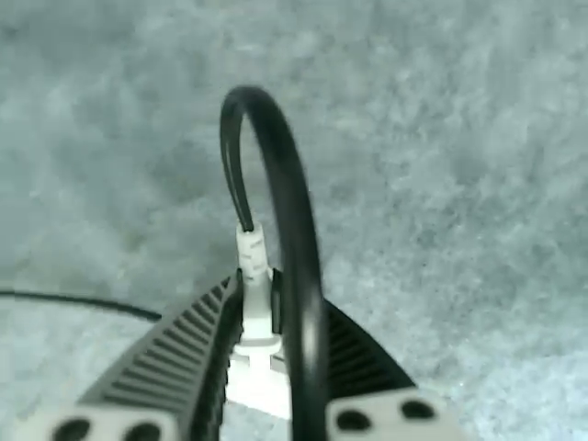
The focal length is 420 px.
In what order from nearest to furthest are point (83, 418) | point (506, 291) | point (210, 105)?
point (83, 418)
point (210, 105)
point (506, 291)

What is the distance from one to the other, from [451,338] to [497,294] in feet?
0.091

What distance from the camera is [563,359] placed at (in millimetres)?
188

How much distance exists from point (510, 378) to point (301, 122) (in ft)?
0.522

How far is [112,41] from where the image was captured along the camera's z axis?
100mm

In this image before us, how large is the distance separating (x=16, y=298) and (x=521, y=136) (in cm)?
17.6

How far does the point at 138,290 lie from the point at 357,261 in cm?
7.8

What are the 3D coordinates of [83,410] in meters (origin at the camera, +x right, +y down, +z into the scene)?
(-0.036, 0.034, 0.074)

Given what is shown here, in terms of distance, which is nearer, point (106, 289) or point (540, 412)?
point (106, 289)

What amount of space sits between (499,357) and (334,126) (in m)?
0.139

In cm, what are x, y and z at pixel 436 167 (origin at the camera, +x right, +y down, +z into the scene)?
(5.1, -1.7, 14.2)

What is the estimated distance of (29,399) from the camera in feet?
0.521

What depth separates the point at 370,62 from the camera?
0.119 metres

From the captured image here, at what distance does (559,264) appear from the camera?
172mm

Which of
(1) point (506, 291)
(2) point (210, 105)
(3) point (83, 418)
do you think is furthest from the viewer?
(1) point (506, 291)

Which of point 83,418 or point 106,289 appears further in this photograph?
point 106,289

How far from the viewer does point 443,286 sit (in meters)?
0.171

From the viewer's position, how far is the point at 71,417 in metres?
0.072

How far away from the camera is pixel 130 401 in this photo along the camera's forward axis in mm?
78

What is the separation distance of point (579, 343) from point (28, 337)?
0.731 feet

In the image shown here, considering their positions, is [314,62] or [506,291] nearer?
[314,62]

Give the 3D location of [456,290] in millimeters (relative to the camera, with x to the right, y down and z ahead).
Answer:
(71, 30, 173)

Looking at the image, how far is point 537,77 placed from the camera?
13.2 centimetres
